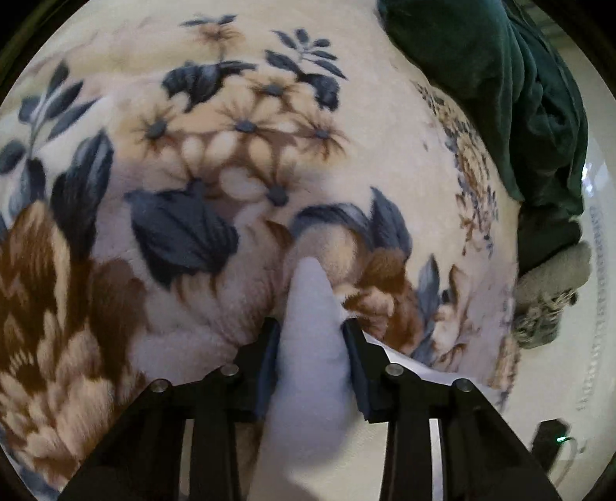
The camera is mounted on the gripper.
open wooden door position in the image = Not in the image.
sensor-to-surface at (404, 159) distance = 163mm.
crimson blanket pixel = Crimson blanket not found.
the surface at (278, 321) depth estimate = 104mm.
